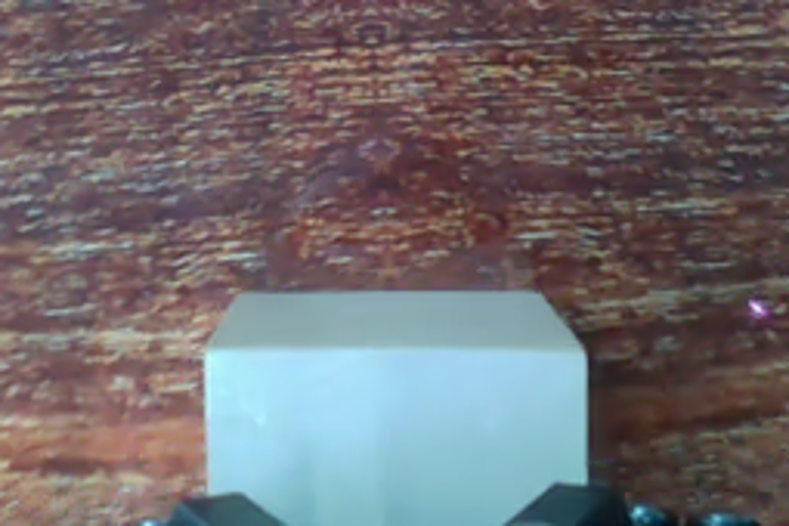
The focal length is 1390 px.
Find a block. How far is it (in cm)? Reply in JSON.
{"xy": [397, 397], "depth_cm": 17.6}
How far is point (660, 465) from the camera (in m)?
0.272
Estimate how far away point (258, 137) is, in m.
0.269
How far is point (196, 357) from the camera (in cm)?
27.0
